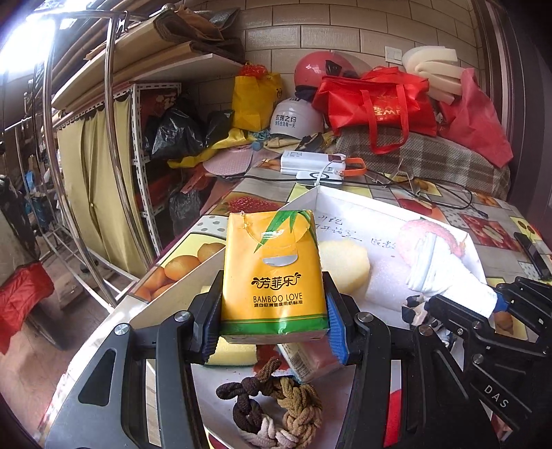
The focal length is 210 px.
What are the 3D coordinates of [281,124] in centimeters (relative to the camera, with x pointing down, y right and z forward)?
(-37.1, 3.0, 71.8)

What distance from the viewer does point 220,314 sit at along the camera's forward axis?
0.09 m

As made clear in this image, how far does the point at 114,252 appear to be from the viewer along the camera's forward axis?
40.54 inches

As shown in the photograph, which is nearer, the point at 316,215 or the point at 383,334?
the point at 383,334

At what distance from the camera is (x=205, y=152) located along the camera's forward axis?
30.82 inches

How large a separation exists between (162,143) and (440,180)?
99.6cm

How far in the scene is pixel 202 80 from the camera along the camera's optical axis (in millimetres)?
838

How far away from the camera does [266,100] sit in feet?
2.27

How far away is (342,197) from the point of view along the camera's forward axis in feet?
0.95

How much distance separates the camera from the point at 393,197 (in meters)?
0.38

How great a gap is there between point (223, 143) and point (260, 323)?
772 millimetres

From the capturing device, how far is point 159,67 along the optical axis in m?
0.48

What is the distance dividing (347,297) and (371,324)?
0.93 inches

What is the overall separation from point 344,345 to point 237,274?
59 millimetres

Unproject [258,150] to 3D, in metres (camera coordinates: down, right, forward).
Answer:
(-0.260, -0.049, 0.695)

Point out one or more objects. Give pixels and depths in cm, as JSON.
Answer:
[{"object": "white tray", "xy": [345, 197], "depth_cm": 28.8}, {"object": "yellow tissue pack", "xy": [274, 276], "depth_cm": 9.9}]

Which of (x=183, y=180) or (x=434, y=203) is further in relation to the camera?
(x=183, y=180)

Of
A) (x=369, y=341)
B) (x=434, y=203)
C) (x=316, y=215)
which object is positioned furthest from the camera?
(x=434, y=203)
